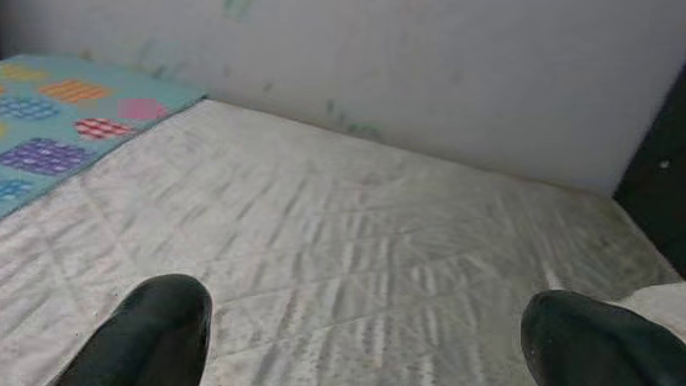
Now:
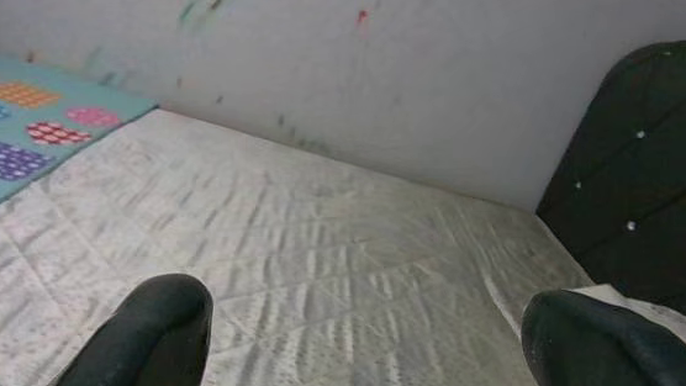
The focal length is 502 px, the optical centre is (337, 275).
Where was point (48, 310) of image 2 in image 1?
[64, 306]
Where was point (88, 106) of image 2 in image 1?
[137, 100]
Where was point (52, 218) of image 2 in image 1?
[85, 213]
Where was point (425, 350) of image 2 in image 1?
[466, 355]
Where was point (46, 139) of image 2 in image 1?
[91, 134]
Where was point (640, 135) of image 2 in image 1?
out of view
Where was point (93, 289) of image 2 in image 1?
[112, 284]
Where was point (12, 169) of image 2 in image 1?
[55, 164]
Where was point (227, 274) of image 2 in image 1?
[254, 269]
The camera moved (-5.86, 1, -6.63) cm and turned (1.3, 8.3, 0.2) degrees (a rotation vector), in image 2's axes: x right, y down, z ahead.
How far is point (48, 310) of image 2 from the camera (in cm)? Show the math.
Same point in image 1: (64, 306)
Lens distortion: small
Corrected for the turn = (64, 306) rotated by (-1.3, -8.3, -0.2) degrees = (-40, 322)
Shift in x = -40 − 48 = -88 px
Pixels from centre = -40 − 337 = -377 px
Depth = (focal length × move right − pixels from centre × move ahead) ÷ shift = (502 × (-5.86) − (-377) × (-6.63)) ÷ (-88) = (-2941.72 − 2499.51) ÷ (-88) = -5441.23 ÷ (-88) = 61.8 cm
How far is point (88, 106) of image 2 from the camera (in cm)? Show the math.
Same point in image 1: (137, 100)
Lens distortion: small
Corrected for the turn = (137, 100) rotated by (-1.3, -8.3, -0.2) degrees = (48, 101)
Shift in x = 48 − 88 = -40 px
Pixels from centre = 48 − 337 = -289 px
Depth = (focal length × move right − pixels from centre × move ahead) ÷ shift = (502 × (-5.86) − (-289) × (-6.63)) ÷ (-40) = (-2941.72 − 1916.07) ÷ (-40) = -4857.79 ÷ (-40) = 121.4 cm
